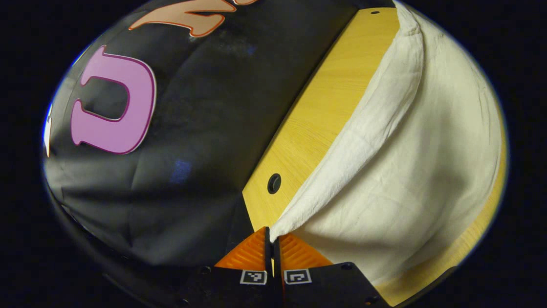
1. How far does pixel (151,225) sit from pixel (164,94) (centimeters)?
Roughly 44.3 centimeters.
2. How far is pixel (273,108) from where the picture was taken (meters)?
I'd estimate 0.440 meters.
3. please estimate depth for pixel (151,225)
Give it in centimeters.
It's 33.8 centimeters away.
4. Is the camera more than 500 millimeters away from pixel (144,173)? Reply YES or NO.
NO.
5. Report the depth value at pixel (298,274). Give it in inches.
The camera is 2.3 inches from pixel (298,274).
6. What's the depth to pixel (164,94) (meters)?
The camera is 0.278 meters from pixel (164,94).
